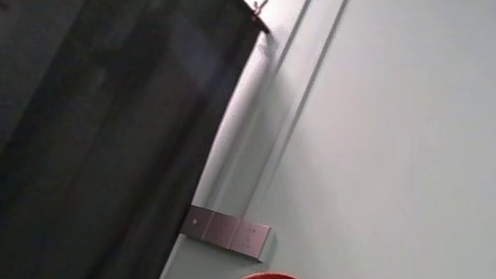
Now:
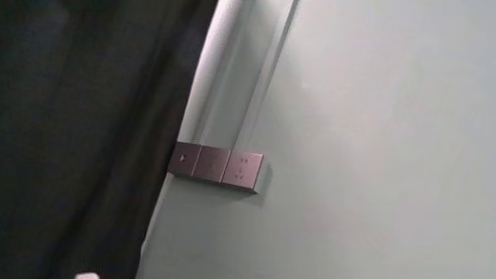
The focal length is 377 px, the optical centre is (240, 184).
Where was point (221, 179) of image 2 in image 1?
[229, 246]
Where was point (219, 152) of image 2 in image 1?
[230, 220]
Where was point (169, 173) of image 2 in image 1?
[181, 234]
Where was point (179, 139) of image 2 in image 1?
[194, 203]
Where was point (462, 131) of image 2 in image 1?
[456, 224]
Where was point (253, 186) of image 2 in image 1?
[258, 255]
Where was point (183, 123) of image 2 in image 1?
[198, 189]
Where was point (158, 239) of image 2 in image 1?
out of view
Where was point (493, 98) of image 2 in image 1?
[487, 195]
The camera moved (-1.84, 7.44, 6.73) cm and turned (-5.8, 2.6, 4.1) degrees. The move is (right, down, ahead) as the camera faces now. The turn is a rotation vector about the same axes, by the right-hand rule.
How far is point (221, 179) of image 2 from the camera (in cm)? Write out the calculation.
Same point in image 1: (229, 246)
Lens distortion: small
Corrected for the turn = (229, 246) rotated by (5.8, -2.6, -4.1) degrees = (215, 209)
Parallax in y = 209 − 179 = 30 px
Pixels from centre = 209 − 184 = 25 px
Depth = (focal length × move down − pixels from centre × move ahead) ÷ parallax = (377 × 7.44 − 25 × 6.73) ÷ 30 = (2804.88 − 168.25) ÷ 30 = 2636.63 ÷ 30 = 87.9 cm
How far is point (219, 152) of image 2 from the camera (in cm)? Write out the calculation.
Same point in image 1: (230, 220)
Lens distortion: small
Corrected for the turn = (230, 220) rotated by (5.8, -2.6, -4.1) degrees = (214, 183)
Parallax in y = 183 − 152 = 31 px
Pixels from centre = 183 − 184 = -1 px
Depth = (focal length × move down − pixels from centre × move ahead) ÷ parallax = (377 × 7.44 − (-1) × 6.73) ÷ 31 = (2804.88 − (-6.73)) ÷ 31 = 2811.61 ÷ 31 = 90.7 cm
